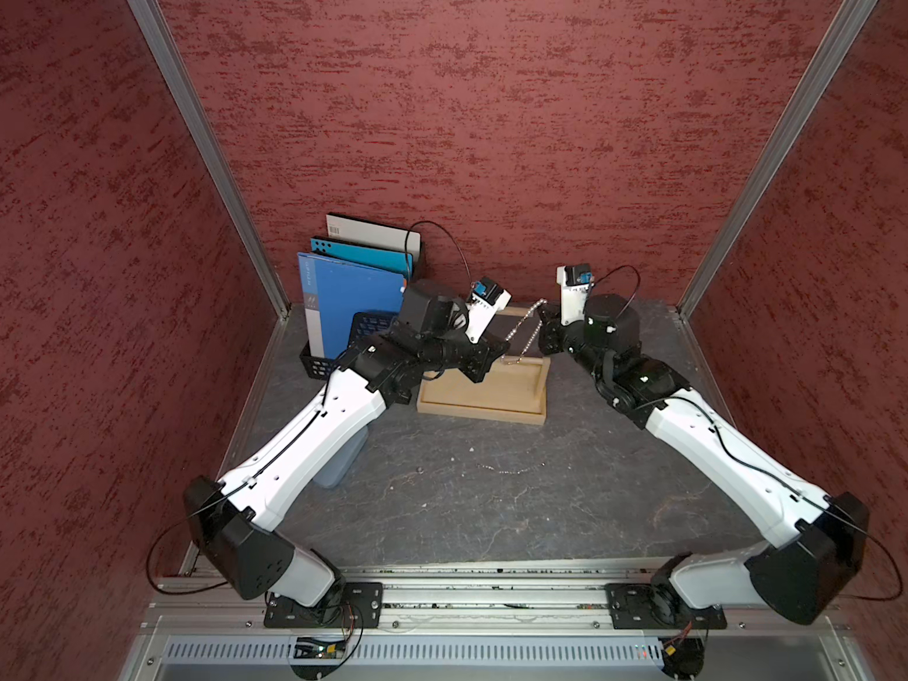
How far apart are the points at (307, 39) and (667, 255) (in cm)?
96.1
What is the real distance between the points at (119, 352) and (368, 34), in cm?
68.3
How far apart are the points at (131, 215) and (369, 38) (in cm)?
51.0
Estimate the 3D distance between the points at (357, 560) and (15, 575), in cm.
47.0
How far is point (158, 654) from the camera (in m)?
0.711
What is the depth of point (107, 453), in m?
0.659
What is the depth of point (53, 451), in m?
0.574
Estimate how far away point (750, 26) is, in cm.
74.3
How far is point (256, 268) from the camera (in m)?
1.124
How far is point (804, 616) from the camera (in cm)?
42.9
